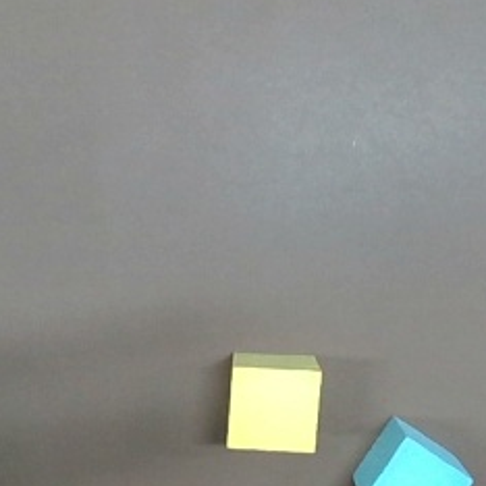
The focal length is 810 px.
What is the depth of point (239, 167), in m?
0.62
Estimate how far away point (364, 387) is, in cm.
63.1
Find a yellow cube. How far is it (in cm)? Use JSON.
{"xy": [277, 387], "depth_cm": 56.6}
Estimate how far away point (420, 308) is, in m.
0.63
